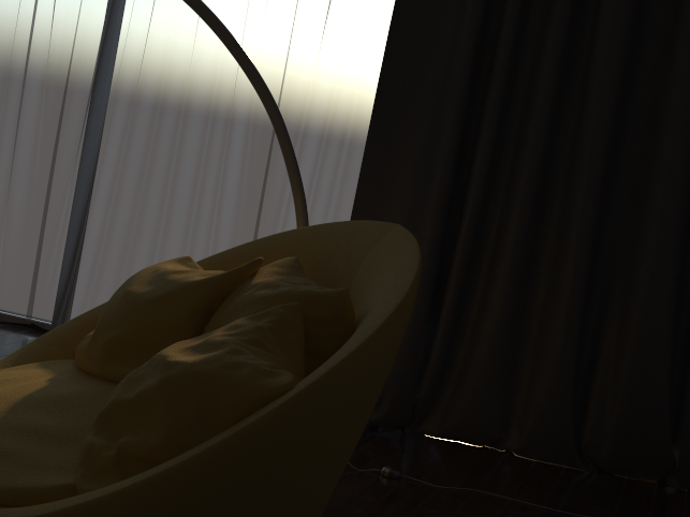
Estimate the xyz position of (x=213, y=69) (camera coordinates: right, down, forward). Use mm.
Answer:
(-636, -924, 4683)

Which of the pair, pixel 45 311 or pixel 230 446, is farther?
pixel 45 311

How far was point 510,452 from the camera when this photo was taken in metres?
4.19

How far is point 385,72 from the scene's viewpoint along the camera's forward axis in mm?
4016

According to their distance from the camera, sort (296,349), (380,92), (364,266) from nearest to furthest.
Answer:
(296,349), (364,266), (380,92)

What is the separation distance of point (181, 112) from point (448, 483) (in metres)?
2.25

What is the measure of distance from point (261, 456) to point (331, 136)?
9.07ft

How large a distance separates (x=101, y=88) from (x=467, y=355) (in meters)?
2.23

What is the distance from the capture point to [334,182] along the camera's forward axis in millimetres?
4551

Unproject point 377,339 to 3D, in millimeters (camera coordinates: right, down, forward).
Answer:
(70, 173, 2045)

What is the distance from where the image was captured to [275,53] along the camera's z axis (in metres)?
4.57

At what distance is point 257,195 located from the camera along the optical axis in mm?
4619

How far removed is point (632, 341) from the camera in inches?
151

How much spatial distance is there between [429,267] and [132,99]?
1.82m

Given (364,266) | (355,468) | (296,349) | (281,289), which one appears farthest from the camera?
(355,468)

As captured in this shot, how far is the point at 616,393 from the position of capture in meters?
3.92

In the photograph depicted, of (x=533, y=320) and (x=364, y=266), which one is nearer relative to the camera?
(x=364, y=266)

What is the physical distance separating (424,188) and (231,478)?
7.56 feet

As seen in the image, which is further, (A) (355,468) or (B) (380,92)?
(B) (380,92)

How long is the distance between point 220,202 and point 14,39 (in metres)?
1.36

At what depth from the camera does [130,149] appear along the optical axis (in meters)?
4.76

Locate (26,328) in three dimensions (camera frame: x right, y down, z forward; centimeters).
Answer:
(-158, 34, 504)

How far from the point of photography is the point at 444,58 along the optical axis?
3.99 meters
